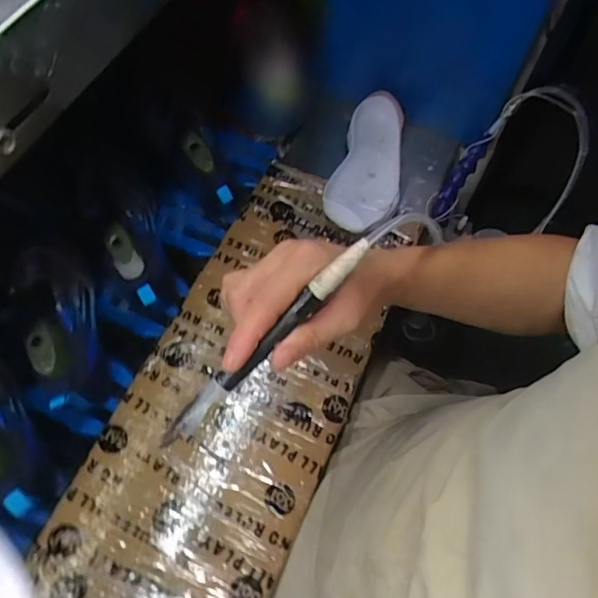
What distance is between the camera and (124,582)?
1.623ft

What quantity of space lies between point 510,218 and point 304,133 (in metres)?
0.957

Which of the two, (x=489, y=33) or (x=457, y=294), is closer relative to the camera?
(x=457, y=294)

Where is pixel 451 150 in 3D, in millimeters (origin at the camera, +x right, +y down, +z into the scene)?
(236, -230, 779)

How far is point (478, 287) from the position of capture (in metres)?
0.416

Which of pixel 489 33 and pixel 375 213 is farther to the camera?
pixel 489 33

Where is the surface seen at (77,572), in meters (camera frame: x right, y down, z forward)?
(-0.218, 0.269, 0.497)

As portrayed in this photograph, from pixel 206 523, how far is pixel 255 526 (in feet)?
0.166

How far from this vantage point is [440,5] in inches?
33.35

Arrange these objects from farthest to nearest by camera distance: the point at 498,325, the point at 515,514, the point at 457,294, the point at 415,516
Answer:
the point at 498,325, the point at 457,294, the point at 415,516, the point at 515,514

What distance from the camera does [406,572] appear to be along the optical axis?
327 mm

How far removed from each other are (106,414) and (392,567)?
407 millimetres

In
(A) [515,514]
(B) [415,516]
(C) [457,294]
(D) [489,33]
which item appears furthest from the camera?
(D) [489,33]

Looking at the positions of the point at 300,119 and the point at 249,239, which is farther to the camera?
the point at 300,119

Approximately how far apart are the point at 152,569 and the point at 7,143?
41.0cm

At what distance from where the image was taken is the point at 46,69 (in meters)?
0.359

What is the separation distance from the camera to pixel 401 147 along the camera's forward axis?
0.757 metres

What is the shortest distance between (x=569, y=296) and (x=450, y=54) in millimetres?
769

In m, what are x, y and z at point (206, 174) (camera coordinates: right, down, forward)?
(-0.128, -0.171, 0.693)

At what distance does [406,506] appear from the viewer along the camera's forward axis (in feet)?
1.201

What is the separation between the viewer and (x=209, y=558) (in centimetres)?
50.7

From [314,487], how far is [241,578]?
114mm

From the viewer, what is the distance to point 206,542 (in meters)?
0.513
